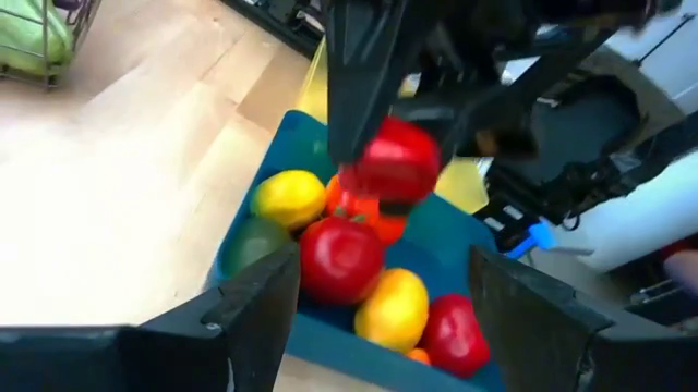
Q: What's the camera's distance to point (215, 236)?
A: Roughly 27.1 centimeters.
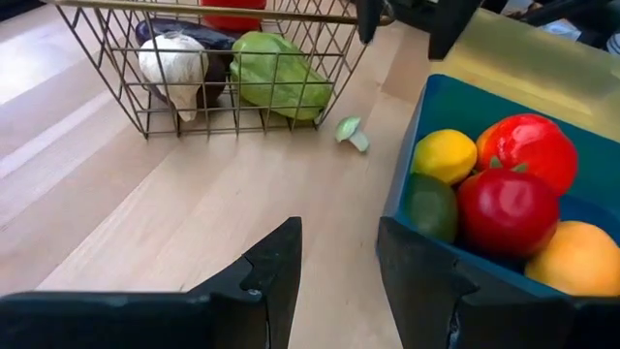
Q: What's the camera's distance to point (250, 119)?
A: Roughly 30.1 centimeters.
